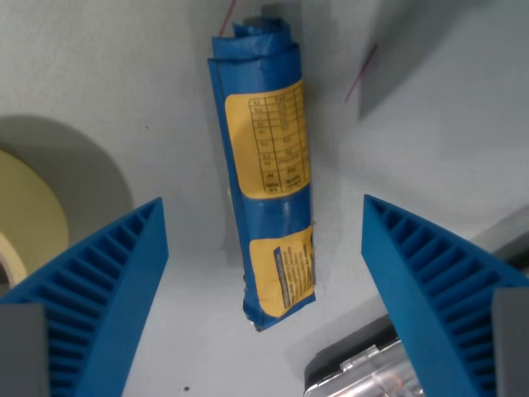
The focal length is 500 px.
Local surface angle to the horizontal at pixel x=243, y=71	22 degrees
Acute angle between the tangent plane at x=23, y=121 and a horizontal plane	0 degrees
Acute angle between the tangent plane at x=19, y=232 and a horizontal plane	89 degrees
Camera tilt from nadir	27 degrees
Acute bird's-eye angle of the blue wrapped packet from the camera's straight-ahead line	6 degrees
